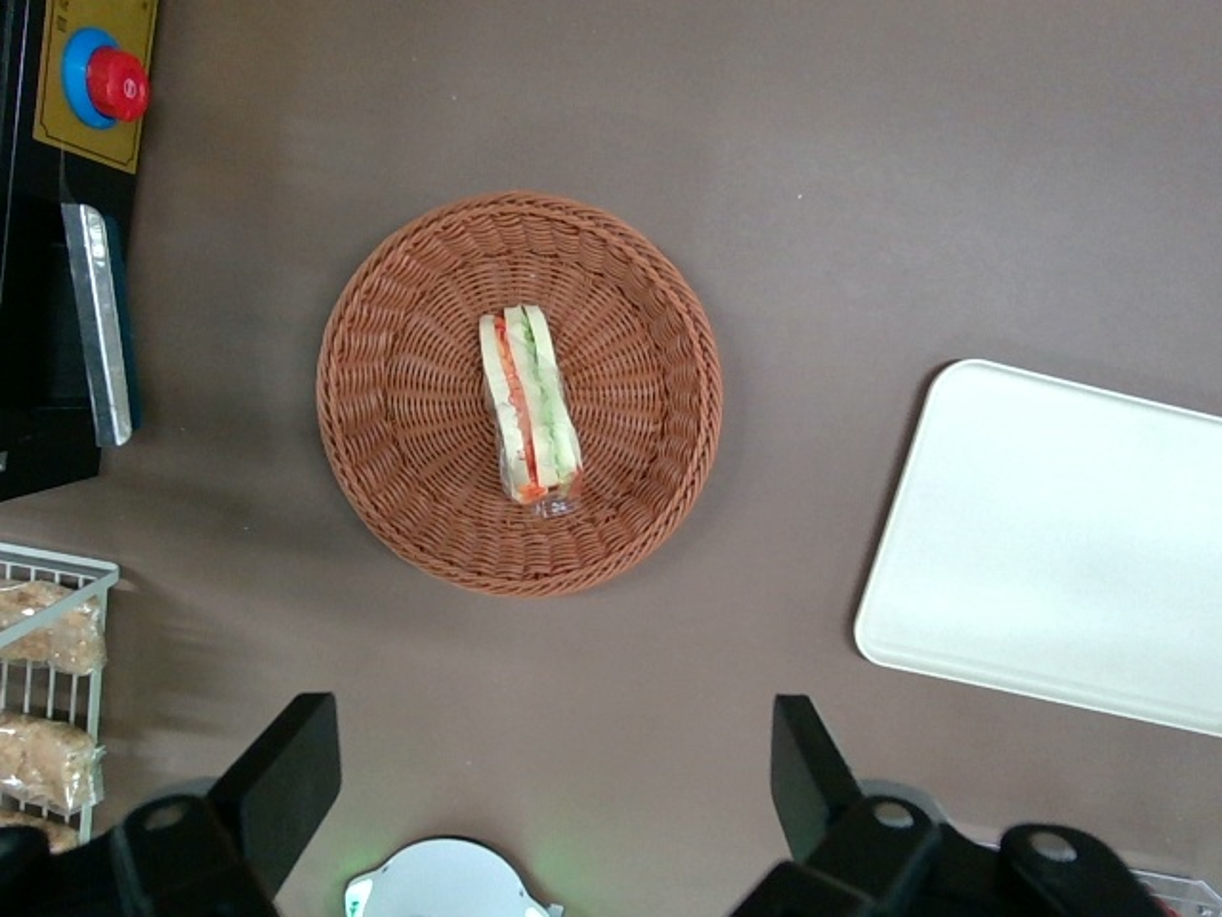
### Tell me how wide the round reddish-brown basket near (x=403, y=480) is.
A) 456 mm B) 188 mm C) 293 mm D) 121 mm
C)

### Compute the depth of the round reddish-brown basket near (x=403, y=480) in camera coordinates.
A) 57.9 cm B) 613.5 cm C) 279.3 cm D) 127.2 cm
A)

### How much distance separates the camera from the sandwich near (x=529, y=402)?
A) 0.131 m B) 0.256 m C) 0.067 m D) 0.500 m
D)

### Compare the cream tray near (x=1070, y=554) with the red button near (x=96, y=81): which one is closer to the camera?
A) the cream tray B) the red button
B)

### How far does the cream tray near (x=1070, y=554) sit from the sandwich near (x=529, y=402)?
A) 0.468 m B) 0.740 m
A)

